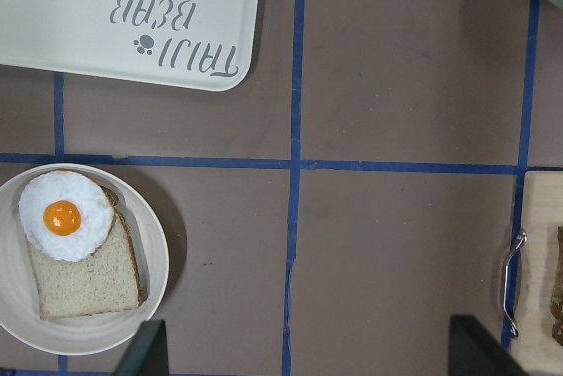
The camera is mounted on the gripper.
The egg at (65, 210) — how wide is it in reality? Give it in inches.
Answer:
3.7 inches
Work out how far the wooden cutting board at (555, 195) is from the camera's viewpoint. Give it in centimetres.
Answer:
47.6 centimetres
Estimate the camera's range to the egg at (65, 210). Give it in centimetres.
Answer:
46.0 centimetres
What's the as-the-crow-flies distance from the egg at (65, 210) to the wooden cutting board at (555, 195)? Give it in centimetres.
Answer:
49.6 centimetres
